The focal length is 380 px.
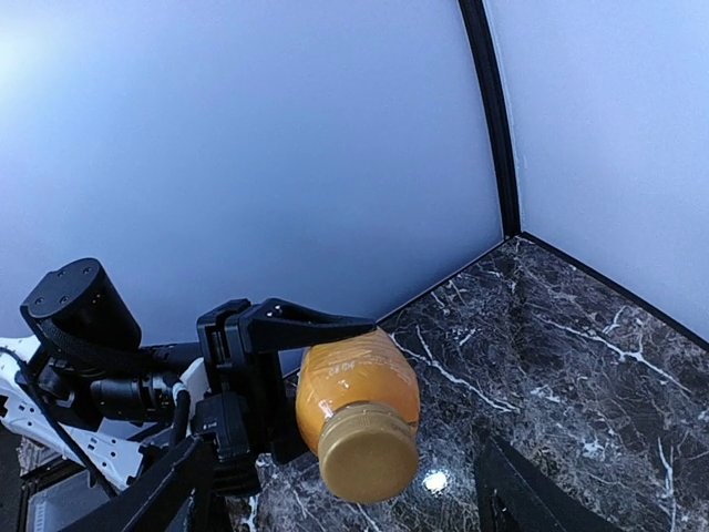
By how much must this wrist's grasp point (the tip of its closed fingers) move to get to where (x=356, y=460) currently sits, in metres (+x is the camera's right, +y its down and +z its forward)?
(0.004, 0.021, 0.037)

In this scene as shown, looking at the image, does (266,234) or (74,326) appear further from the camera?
(266,234)

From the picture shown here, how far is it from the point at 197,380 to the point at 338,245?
0.447 meters

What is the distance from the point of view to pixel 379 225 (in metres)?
0.640

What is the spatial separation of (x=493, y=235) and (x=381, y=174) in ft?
1.051

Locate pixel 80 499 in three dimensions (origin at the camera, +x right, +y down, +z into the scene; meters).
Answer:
(-0.517, 0.454, 0.521)

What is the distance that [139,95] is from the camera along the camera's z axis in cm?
40.6

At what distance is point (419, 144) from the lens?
605 mm

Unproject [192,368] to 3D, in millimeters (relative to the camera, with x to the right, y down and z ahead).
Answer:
(-85, 57, 196)

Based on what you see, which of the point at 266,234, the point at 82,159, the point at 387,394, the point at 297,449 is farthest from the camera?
the point at 266,234

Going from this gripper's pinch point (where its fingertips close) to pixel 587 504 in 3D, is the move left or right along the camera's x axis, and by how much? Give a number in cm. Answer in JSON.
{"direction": "right", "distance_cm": 28.0}

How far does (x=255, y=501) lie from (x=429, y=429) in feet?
0.882

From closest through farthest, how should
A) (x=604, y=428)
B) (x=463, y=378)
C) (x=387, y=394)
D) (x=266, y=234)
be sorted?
(x=387, y=394) < (x=604, y=428) < (x=463, y=378) < (x=266, y=234)

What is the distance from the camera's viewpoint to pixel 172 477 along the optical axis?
70mm

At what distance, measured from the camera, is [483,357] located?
53.7cm

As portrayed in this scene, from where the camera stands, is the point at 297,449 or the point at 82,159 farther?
the point at 82,159

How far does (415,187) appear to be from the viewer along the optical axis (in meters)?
0.639

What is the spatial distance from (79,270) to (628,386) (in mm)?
613

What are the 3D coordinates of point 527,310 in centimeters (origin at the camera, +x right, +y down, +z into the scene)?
(30.1, 7.2, 57.2)

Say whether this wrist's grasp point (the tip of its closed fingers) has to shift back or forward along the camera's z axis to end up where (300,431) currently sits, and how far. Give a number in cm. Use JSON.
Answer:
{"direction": "forward", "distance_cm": 8.1}

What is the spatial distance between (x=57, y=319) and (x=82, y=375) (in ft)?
0.190

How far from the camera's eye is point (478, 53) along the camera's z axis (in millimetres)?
557

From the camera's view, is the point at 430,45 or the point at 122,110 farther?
the point at 430,45

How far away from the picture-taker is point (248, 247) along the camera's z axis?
22.07 inches

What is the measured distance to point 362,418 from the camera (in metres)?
0.139

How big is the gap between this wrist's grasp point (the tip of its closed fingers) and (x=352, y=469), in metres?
0.045

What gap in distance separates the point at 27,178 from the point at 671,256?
3.019ft
